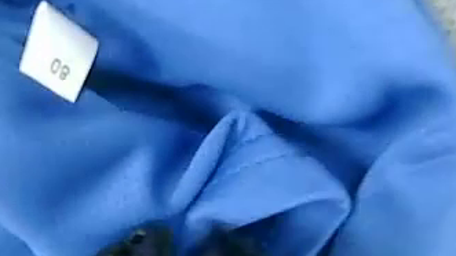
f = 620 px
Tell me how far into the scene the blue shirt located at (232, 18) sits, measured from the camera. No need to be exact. About 12 centimetres from the camera.
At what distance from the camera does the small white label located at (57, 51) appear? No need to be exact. 12 centimetres.
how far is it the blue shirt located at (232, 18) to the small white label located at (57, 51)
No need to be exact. Just about 3 centimetres.
